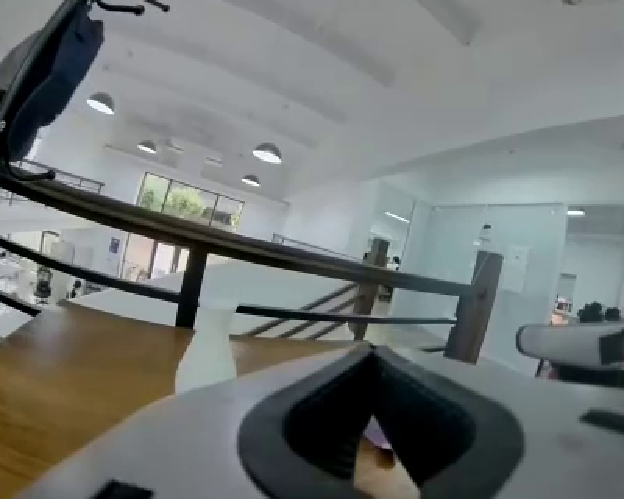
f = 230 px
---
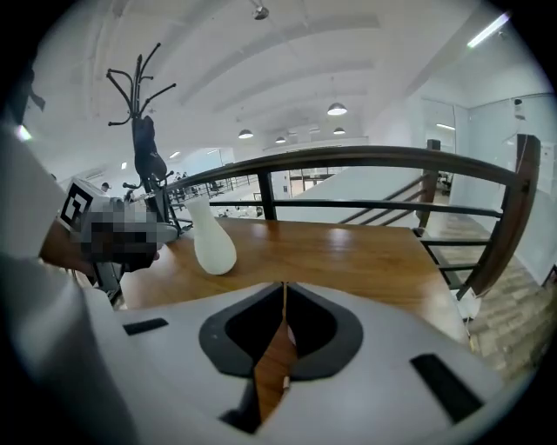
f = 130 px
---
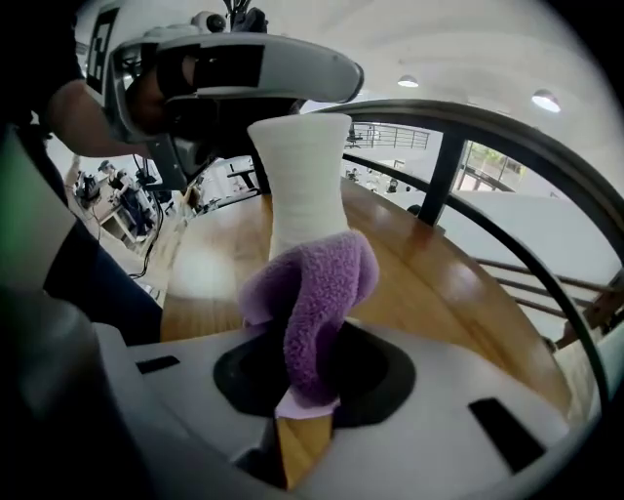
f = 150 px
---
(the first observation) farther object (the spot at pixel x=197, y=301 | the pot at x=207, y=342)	The spot at pixel x=197, y=301.
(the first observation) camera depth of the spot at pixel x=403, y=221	4.08 meters.
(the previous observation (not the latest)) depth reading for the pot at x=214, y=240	0.29 meters.
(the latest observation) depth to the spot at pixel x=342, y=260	0.08 meters.
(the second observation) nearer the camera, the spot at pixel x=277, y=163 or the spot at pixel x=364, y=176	The spot at pixel x=277, y=163.
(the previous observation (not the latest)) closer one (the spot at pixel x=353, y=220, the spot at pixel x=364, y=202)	The spot at pixel x=364, y=202.
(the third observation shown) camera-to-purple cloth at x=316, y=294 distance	0.08 meters.
